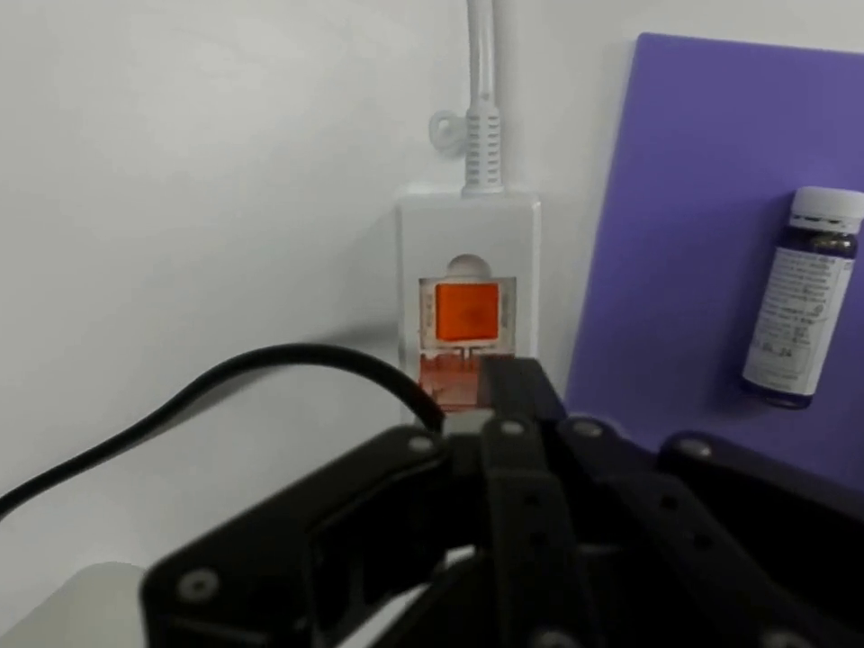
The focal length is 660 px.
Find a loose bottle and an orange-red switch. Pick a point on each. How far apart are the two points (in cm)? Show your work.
Loose bottle: at (805, 297), depth ≈ 22.9 cm
Orange-red switch: at (468, 312), depth ≈ 22.8 cm
Offset in the image plane ≈ 11.7 cm
Depth offset = 22.9 - 22.8 = 0.1 cm
Distance = √(offset in the image plane² + depth offset²) = √(11.7² + 0.1²) = 11.7 cm
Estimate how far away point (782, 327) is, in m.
0.23
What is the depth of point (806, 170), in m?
0.24
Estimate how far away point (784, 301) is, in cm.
23.4
